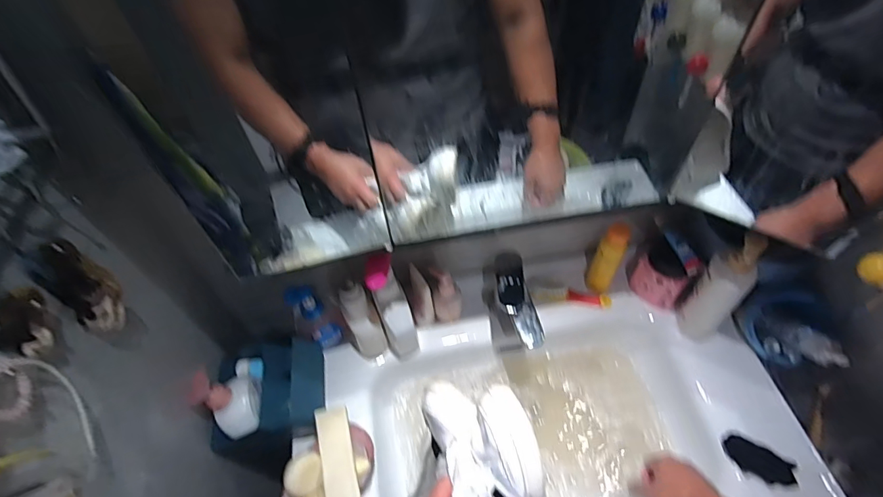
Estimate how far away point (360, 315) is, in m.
0.763
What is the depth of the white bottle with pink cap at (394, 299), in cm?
75.1
